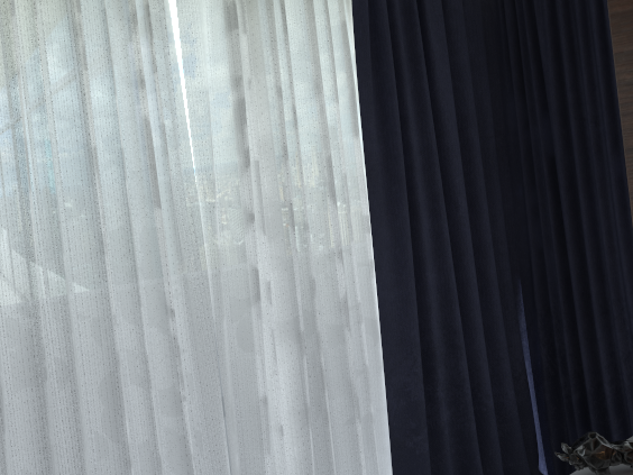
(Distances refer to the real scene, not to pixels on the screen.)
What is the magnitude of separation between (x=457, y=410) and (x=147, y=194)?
193 centimetres

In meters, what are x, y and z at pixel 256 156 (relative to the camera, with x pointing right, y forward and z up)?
(-0.21, 3.52, 0.29)

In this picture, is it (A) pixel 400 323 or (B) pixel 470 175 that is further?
(B) pixel 470 175

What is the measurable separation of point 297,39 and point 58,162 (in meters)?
1.21

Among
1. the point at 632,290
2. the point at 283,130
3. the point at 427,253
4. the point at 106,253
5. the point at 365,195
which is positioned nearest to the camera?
the point at 106,253

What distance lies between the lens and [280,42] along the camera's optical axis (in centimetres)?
368

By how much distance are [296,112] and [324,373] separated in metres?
0.99

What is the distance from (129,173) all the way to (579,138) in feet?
7.75

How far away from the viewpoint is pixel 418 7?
440 centimetres

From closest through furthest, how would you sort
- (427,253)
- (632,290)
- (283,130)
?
(283,130)
(427,253)
(632,290)

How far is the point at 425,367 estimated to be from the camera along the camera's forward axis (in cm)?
427

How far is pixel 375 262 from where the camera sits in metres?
4.00

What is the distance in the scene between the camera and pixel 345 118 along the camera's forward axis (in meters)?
3.96

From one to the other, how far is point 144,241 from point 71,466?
72cm

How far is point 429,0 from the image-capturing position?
14.5 feet

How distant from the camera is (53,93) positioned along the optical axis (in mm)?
2926

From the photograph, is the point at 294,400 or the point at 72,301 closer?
the point at 72,301

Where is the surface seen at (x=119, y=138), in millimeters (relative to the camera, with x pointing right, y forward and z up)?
(-611, 3037, 306)

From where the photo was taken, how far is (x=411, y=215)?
4.24m

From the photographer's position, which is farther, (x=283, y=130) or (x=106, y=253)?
(x=283, y=130)

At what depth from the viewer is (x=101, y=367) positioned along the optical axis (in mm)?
2949

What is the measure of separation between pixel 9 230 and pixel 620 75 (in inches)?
73.2

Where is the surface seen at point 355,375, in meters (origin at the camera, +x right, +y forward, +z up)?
(0.15, 3.82, -0.53)
